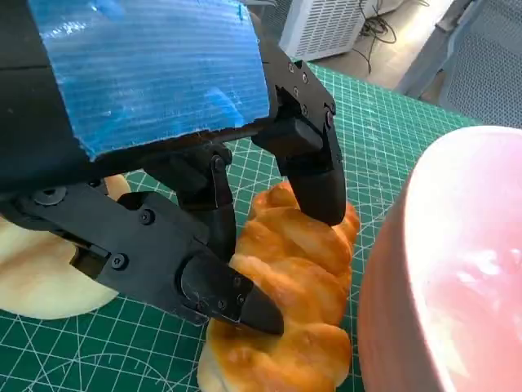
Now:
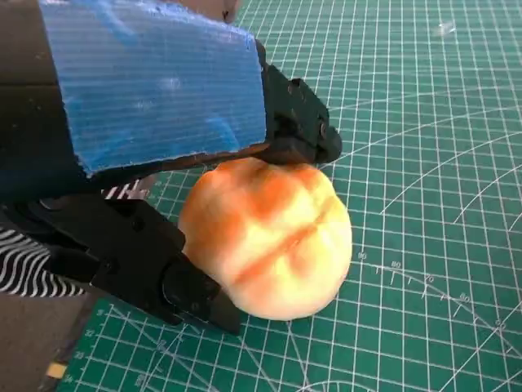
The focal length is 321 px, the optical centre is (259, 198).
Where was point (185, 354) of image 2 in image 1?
out of view
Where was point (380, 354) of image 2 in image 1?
[157, 328]
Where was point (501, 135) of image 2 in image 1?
hidden
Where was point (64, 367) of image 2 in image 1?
out of view
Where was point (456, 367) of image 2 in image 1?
hidden
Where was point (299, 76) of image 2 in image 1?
hidden
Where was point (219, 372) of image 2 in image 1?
out of view
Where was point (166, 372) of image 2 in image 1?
out of view
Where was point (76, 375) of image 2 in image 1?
out of view
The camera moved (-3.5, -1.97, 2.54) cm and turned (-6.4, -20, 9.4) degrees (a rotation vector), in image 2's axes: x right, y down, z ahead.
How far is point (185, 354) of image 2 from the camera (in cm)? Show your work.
Same point in image 1: out of view, so can't triangulate
Depth ≈ 14.2 cm
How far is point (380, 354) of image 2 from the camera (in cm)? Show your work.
Same point in image 1: (157, 328)
Lens distortion: small
With the camera's turn undone = (157, 328) rotated by (6.4, 20, -9.4) degrees = (291, 289)
Parallax in x = 291 - 380 = -89 px
Pixels from centre = 291 - 259 = 32 px
Depth = (focal length × move right - pixels from centre × move ahead) / parallax = (321 × (-3.5) - 32 × 2.54) / (-89) = (-1123.5 - 81.28) / (-89) = -1204.78 / (-89) = 13.5 cm
